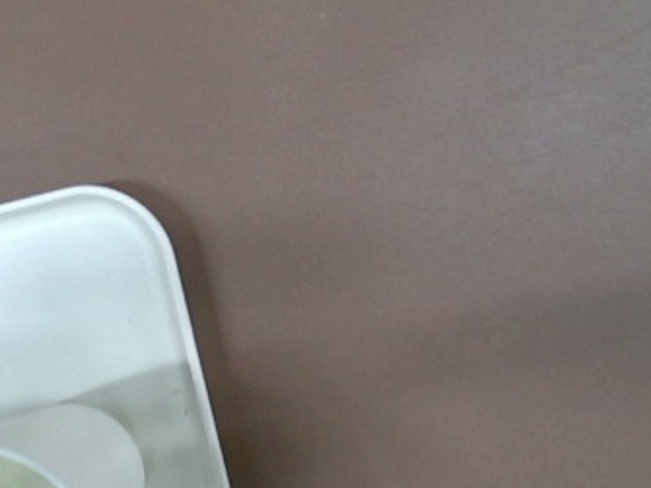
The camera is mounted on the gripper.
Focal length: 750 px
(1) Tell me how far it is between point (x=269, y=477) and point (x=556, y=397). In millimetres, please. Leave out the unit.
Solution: 113
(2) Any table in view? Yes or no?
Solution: yes
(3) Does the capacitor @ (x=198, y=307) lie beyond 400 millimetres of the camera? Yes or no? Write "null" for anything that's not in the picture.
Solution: null
